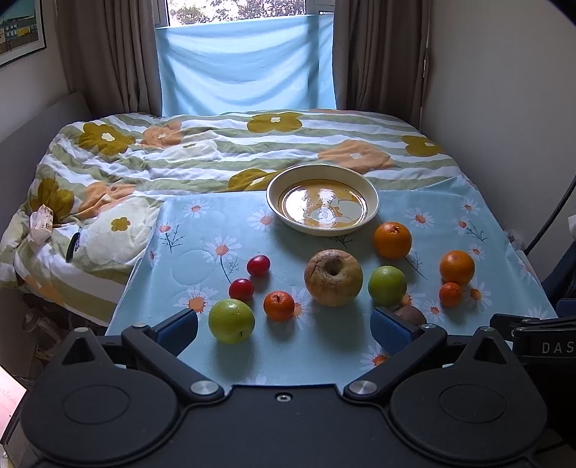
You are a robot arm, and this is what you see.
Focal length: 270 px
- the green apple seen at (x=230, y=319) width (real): 0.053 m
